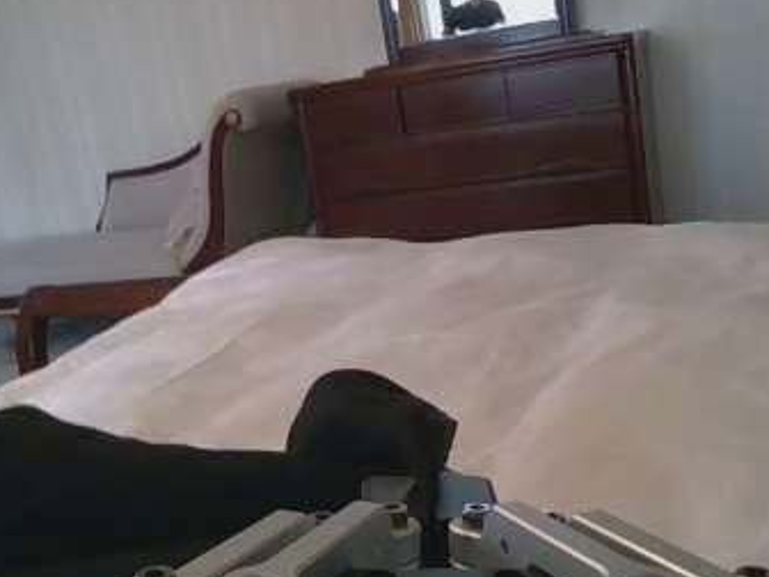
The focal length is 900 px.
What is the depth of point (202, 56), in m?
3.678
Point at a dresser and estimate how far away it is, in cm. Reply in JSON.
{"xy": [522, 136], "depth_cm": 284.3}
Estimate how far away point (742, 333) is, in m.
0.778
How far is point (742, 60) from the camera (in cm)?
300.0
